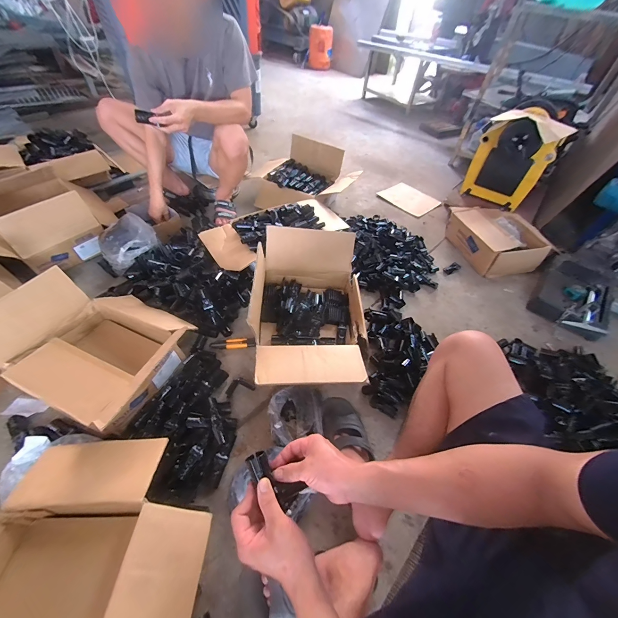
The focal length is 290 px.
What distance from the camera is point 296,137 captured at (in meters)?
1.507

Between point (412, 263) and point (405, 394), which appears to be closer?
point (405, 394)

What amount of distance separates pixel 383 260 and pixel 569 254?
0.863 meters

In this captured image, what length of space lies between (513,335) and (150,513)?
1250 millimetres

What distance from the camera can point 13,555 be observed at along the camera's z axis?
0.567 meters

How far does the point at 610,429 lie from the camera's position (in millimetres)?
806

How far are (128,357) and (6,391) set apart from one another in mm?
346

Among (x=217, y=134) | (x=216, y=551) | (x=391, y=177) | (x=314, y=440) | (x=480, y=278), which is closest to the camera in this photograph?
(x=314, y=440)

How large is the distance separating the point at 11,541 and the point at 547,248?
1.862 m

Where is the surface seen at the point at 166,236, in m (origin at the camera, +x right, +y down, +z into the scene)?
(-0.596, -0.304, 1.217)

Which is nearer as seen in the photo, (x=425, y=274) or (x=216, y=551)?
(x=216, y=551)

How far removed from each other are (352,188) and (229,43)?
856 mm

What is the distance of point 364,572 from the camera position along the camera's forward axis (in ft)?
1.785

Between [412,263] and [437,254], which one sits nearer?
[412,263]

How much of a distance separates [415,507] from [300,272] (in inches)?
29.28

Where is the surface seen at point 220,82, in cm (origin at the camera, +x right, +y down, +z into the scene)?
(-34.9, -89.1, 114.9)

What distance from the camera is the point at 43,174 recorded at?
1.152 metres

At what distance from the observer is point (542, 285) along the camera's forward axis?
3.797 feet

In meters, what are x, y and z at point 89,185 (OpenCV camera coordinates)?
(-1.038, -0.584, 1.382)

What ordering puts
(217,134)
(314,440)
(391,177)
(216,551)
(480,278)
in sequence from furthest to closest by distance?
(391,177)
(480,278)
(217,134)
(216,551)
(314,440)

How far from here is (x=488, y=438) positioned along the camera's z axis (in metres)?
0.514

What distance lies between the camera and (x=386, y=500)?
1.360 ft

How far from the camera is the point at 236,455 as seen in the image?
0.764 metres
